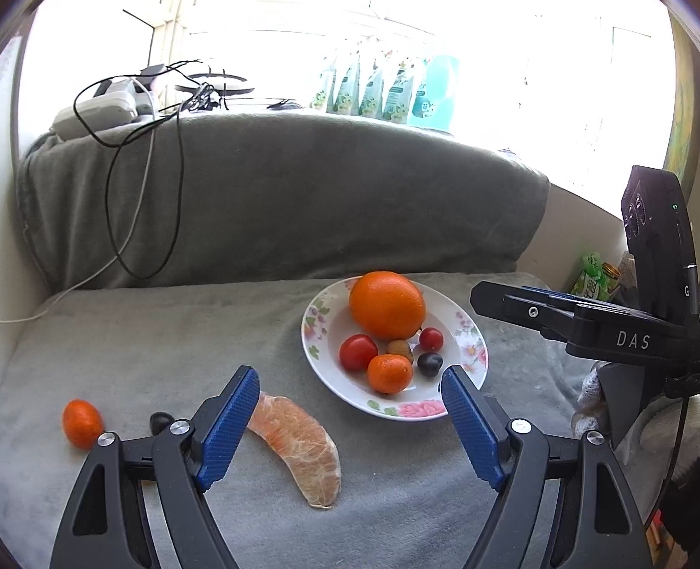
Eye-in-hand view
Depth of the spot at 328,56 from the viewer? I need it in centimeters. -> 51.6 cm
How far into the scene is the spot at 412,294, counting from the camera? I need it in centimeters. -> 25.5 cm
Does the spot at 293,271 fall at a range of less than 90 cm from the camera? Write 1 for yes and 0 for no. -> 1
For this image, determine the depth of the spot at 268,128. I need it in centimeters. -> 25.0 cm
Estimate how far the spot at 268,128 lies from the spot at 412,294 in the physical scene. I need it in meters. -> 0.219 m
